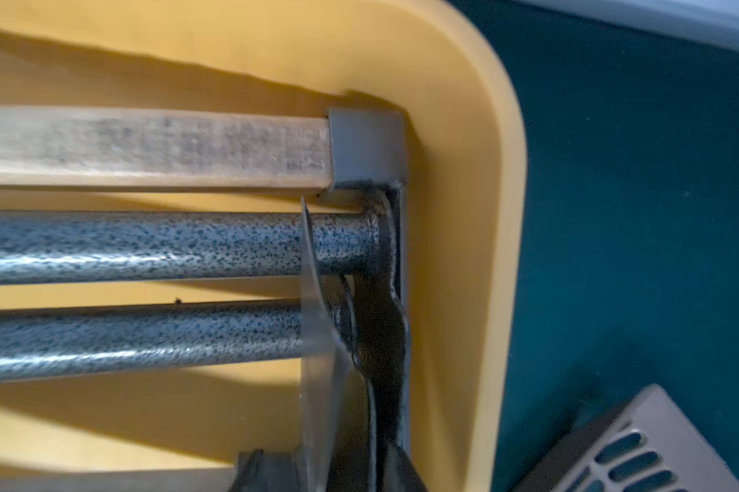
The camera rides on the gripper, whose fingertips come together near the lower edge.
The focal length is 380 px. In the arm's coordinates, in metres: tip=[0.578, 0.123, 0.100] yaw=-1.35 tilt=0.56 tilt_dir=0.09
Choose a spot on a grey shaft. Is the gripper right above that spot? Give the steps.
Grey shaft: at (104, 245)
Going straight down, the gripper lands at: (304, 409)
Gap right in the picture ≈ -0.067 m
Gap up in the picture ≈ 0.061 m
Picture right, in the arm's axes = (cos(yaw), sin(yaw)) = (cos(-1.35), sin(-1.35)) = (0.219, -0.976)
Picture up, in the arm's axes = (-sin(yaw), cos(yaw)) = (0.976, 0.219)
Move = gap right × picture right + gap up × picture up = -0.067 × (0.219, -0.976) + 0.061 × (0.976, 0.219) = (0.045, 0.079) m
Target = tip + move = (0.578, 0.123) + (0.045, 0.079) = (0.623, 0.202) m
Length of the move = √(0.045² + 0.079²) = 0.091 m
Lined up (within 0.02 m)? 0.091 ≥ 0.02, so no
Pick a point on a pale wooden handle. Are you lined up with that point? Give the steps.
Pale wooden handle: at (1, 146)
Going straight down, the gripper lands at: (304, 409)
Gap right in the picture ≈ -0.093 m
Gap up in the picture ≈ 0.085 m
Picture right, in the arm's axes = (cos(yaw), sin(yaw)) = (cos(-1.35), sin(-1.35)) = (0.219, -0.976)
Picture up, in the arm's axes = (-sin(yaw), cos(yaw)) = (0.976, 0.219)
Move = gap right × picture right + gap up × picture up = -0.093 × (0.219, -0.976) + 0.085 × (0.976, 0.219) = (0.063, 0.109) m
Target = tip + move = (0.578, 0.123) + (0.063, 0.109) = (0.641, 0.232) m
Length of the move = √(0.063² + 0.109²) = 0.126 m
Lined up (within 0.02 m)? 0.126 ≥ 0.02, so no
